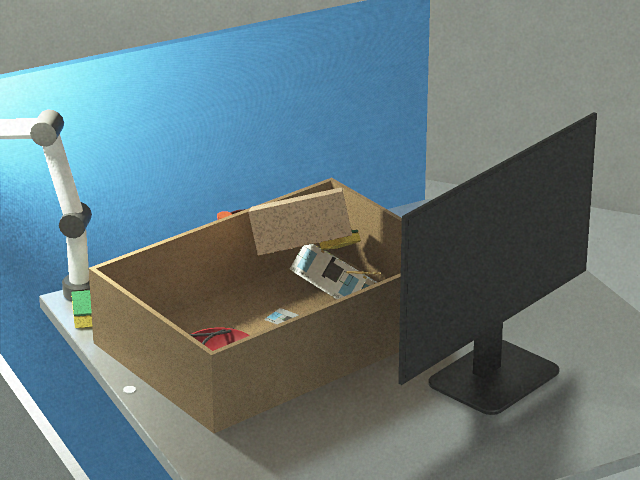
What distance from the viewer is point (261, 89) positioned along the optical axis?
4623 millimetres

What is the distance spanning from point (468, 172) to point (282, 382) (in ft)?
9.45

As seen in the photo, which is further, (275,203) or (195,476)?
(275,203)

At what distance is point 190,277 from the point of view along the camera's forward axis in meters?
4.19

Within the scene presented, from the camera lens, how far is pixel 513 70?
6.46m

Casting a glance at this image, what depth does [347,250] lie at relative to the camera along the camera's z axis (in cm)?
437.0

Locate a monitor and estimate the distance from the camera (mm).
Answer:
(494, 267), 3856 mm

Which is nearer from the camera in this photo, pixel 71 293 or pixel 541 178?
pixel 541 178

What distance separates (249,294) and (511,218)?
2.185ft

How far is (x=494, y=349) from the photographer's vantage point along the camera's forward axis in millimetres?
3973

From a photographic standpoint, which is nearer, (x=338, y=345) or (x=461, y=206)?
(x=461, y=206)

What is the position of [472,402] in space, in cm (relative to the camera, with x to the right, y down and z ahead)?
(28.4, 30.3, 390.5)

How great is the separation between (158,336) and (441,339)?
1.728ft

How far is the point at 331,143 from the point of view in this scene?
4.78 metres

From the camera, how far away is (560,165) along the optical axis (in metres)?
3.91

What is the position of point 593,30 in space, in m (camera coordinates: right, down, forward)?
(0.823, -0.631, 6.306)

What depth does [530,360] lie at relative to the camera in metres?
4.03

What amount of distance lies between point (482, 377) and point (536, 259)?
0.808 ft
